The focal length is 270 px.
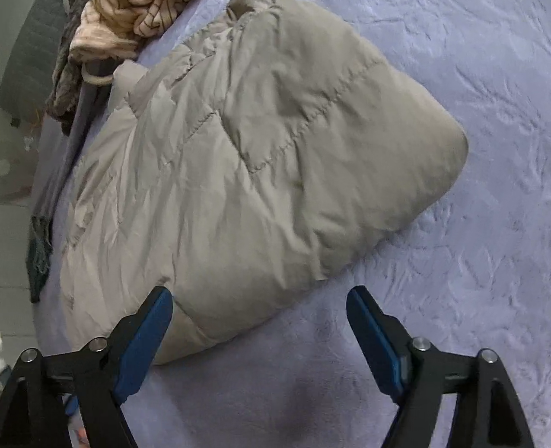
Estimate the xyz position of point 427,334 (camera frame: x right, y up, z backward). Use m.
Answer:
(0.092, -0.066, -0.130)

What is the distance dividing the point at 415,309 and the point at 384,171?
0.087m

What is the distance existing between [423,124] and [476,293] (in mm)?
101

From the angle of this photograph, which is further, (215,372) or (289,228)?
(215,372)

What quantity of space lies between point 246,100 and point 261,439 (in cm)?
26.1

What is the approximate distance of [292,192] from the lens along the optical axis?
0.132m

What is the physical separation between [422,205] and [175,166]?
0.516 ft

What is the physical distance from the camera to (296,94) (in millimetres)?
135

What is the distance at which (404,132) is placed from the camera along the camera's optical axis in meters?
0.104

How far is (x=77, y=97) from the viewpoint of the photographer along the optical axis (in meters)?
0.456

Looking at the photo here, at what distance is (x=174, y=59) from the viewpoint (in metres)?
0.224

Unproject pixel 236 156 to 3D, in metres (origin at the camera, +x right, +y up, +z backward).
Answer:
(-0.023, 0.039, -0.149)

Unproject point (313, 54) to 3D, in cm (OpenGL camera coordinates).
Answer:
(2.3, 9.7, -12.9)

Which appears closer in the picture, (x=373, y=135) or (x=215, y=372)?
(x=373, y=135)

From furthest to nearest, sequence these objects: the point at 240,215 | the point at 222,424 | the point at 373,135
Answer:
the point at 222,424
the point at 240,215
the point at 373,135

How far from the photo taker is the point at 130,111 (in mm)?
265

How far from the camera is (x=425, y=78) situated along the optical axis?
0.464ft

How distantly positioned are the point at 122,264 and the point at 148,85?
0.197 m

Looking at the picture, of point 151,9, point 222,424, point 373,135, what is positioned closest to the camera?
point 373,135

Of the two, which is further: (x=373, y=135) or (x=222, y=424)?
(x=222, y=424)

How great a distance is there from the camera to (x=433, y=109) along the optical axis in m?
0.099

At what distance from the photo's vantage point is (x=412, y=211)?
118 millimetres

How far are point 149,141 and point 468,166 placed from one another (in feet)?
0.791
